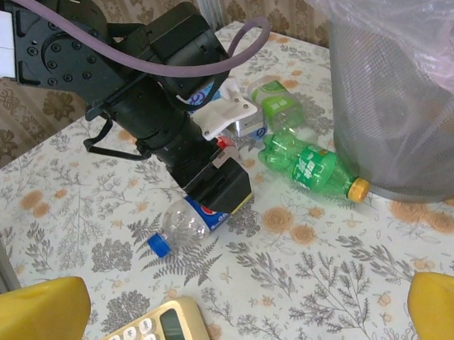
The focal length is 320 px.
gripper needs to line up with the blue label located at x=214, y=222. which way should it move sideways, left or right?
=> left
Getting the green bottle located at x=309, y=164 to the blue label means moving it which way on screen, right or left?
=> left
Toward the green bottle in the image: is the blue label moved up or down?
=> up
